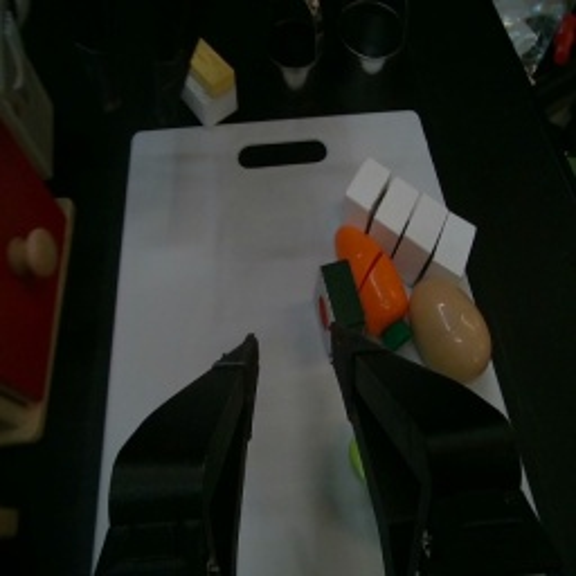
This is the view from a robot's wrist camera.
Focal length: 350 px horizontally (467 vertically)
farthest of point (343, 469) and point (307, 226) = point (307, 226)
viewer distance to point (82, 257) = 0.266 meters
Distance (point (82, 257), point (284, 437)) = 0.183 meters
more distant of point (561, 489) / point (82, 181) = point (82, 181)
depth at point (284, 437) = 0.226 meters
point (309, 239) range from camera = 0.276 meters
